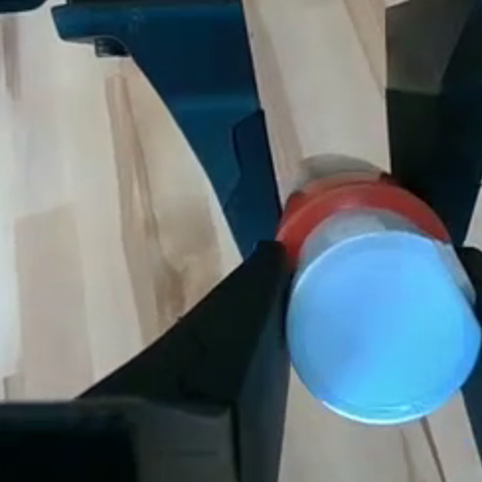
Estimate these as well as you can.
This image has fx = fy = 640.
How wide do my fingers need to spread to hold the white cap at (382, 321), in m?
I'd say 0.027 m.
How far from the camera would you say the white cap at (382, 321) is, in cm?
I'd estimate 8.6 cm.
